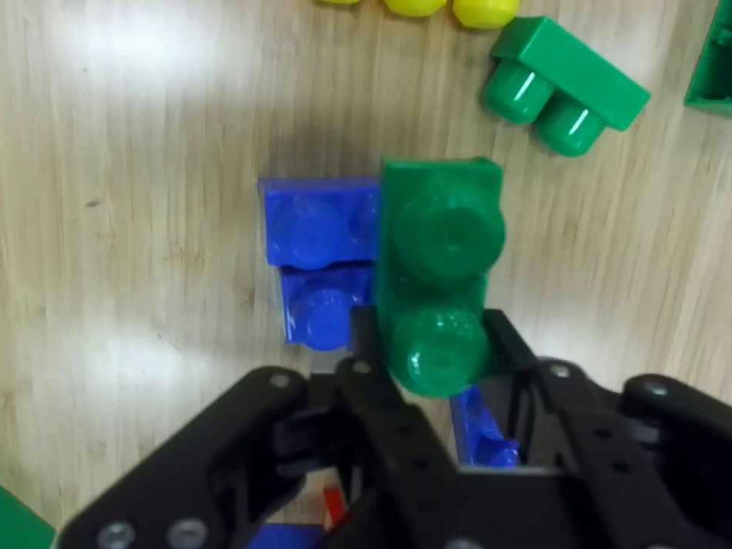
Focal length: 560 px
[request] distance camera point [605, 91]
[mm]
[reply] approx. 249 mm
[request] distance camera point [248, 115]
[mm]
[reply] approx. 246 mm
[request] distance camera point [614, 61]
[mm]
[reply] approx. 279 mm
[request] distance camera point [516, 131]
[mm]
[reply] approx. 277 mm
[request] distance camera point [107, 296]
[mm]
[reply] approx. 252 mm
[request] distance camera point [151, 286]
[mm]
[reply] approx. 256 mm
